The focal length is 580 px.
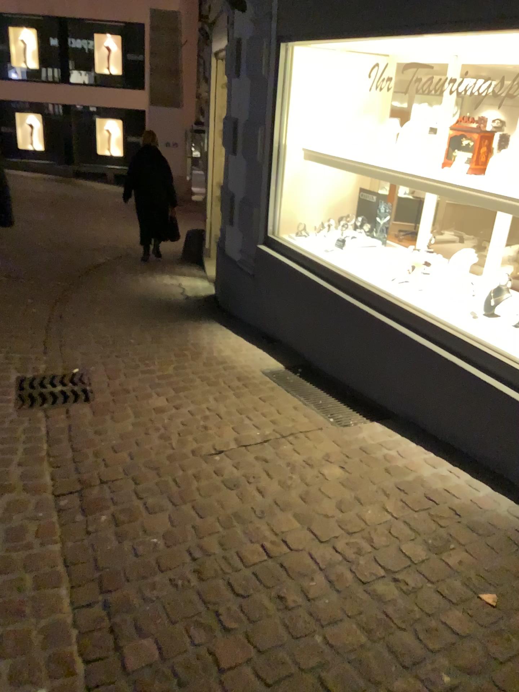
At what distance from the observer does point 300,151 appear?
4.05m

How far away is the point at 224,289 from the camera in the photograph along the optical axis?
4.91 metres

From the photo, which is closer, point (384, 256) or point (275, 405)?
point (275, 405)

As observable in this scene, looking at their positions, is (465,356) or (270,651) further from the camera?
(465,356)

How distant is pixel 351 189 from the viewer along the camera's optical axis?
172 inches

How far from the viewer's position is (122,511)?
213 centimetres

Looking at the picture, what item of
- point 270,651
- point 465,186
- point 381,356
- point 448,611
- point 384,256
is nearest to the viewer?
point 270,651

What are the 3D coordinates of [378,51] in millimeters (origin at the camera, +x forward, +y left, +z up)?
(3422, -708, 1695)

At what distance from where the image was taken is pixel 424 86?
8.78ft

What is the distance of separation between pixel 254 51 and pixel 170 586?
3.54m

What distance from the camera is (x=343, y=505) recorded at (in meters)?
2.16

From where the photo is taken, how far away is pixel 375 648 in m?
1.54

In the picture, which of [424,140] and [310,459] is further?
[424,140]

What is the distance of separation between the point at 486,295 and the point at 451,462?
98cm

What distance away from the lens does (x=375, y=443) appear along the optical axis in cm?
264

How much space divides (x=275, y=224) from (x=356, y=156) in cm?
82

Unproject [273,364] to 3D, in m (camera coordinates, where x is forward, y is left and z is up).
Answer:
(3.65, -0.09, -0.17)

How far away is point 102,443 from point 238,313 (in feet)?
7.26

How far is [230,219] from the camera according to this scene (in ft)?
15.6

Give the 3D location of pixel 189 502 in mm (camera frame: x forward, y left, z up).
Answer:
(2176, 260, -617)

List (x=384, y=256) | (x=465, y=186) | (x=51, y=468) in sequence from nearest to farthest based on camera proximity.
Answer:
(x=51, y=468), (x=465, y=186), (x=384, y=256)

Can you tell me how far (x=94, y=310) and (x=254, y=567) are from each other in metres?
3.20

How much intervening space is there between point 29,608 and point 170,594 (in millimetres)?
401
